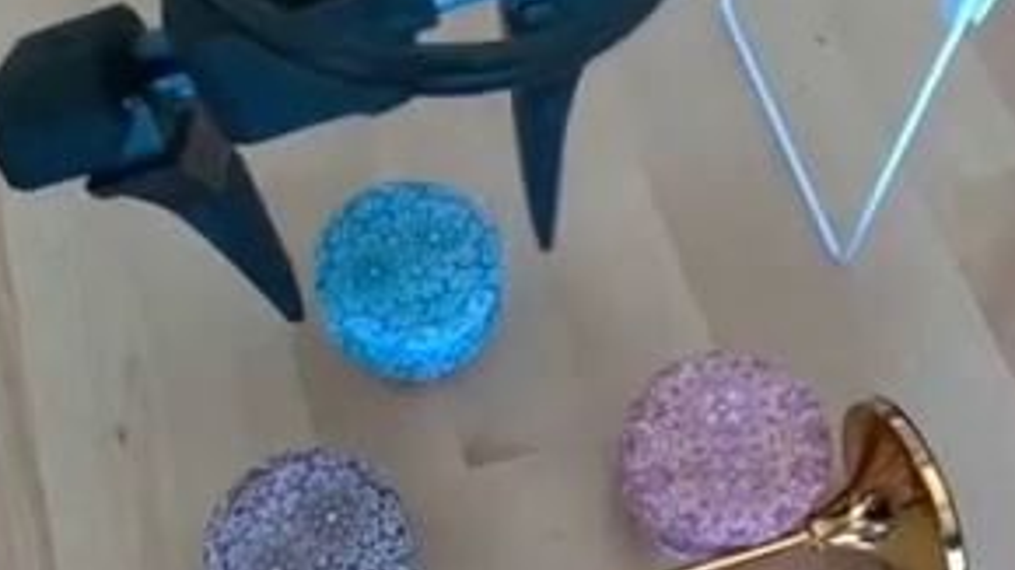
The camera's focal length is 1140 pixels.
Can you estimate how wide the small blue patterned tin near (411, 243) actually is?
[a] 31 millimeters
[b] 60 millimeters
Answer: b
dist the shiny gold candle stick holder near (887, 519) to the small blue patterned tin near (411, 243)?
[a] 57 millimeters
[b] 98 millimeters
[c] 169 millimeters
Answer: c
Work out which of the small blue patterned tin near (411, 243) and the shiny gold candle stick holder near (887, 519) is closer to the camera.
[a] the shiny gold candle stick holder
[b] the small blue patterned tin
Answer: a
